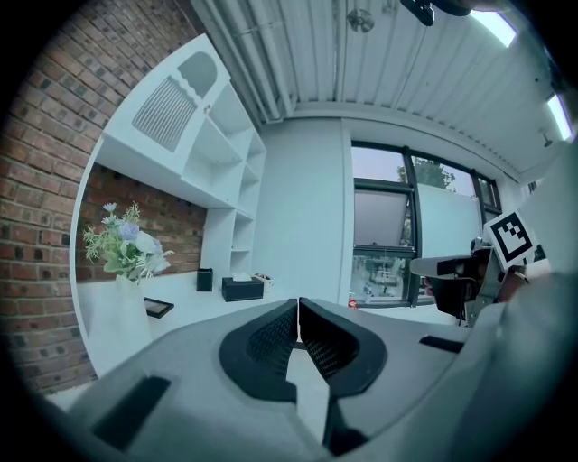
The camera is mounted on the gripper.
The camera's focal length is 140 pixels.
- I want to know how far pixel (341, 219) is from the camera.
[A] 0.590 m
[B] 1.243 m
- B
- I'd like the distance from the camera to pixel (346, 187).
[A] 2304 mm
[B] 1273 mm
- B
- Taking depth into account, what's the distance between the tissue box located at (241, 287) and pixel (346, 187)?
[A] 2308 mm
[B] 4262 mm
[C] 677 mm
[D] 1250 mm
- D
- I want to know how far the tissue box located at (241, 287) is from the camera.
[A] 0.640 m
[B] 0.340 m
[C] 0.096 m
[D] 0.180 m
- A
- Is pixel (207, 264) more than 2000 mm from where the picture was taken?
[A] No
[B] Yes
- A
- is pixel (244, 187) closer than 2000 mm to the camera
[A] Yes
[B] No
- A
